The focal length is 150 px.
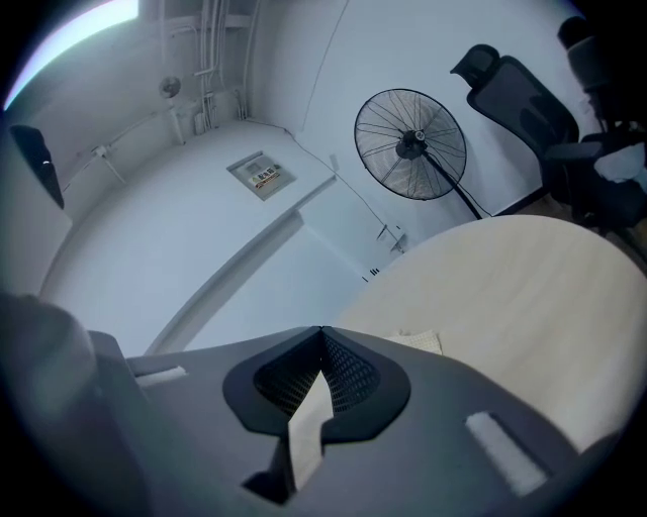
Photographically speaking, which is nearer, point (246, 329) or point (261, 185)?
point (246, 329)

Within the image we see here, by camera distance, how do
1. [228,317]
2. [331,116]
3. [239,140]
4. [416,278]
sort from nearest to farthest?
[416,278], [228,317], [331,116], [239,140]

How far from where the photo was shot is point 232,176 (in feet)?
3.766

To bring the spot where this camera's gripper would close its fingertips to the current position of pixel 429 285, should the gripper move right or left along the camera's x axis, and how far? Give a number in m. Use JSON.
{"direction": "right", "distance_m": 0.292}

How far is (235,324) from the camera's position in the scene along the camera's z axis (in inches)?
36.71

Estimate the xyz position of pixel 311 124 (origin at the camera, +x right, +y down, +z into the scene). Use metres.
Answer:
(-0.131, -1.366, 1.313)

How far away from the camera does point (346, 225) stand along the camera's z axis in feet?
4.645

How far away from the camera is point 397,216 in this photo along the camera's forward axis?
151.0 centimetres

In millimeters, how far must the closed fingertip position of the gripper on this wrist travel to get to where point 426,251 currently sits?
528

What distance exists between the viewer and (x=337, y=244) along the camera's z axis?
1.329 m

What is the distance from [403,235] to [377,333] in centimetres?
143.7

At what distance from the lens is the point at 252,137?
138.3cm

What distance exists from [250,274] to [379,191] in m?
1.427

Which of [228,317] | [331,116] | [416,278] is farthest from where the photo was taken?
[331,116]

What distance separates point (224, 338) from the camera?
0.873m

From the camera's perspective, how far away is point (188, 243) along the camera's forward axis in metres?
0.863

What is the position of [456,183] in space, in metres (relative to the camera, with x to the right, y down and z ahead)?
(0.885, -0.481, 0.778)

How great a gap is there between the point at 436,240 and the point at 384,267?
95.0cm

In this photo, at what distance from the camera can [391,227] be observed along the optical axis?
1514 mm

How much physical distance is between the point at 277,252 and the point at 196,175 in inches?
41.27

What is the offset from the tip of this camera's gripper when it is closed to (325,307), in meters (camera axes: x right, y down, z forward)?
(0.012, 0.371, 1.084)

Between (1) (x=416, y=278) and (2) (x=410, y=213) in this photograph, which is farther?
(2) (x=410, y=213)

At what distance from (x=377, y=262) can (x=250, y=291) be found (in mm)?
1119

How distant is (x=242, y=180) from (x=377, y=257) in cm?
144.5

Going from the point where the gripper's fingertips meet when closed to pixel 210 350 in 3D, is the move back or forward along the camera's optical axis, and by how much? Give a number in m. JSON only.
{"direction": "back", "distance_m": 0.046}

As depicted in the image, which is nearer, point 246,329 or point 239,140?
point 246,329

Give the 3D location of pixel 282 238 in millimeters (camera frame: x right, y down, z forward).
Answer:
(-357, -137, 1275)
